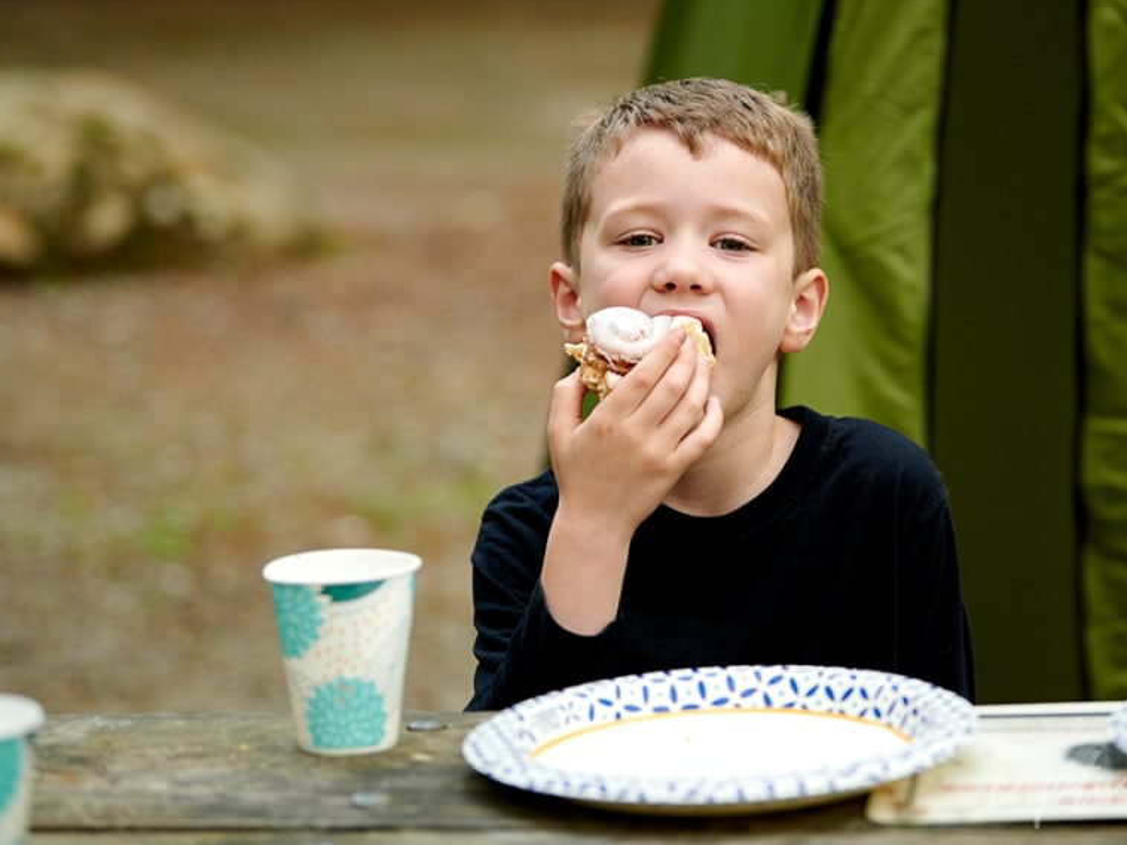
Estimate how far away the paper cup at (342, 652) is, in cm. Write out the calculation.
Endpoints: (342, 548), (342, 755)
True span ≈ 9.6 cm
Apparent span = 755 - 548 = 207 px
Focal length ≈ 4230 px
Depth = focal length × true span / apparent span = 4230 × 9.6 / 207 = 196.2 cm
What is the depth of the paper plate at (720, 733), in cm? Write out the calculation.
Endpoints: (463, 739), (971, 739)
True span ≈ 23.5 cm
Apparent span = 971 - 463 = 508 px
Depth = focal length × true span / apparent span = 4230 × 23.5 / 508 = 195.7 cm
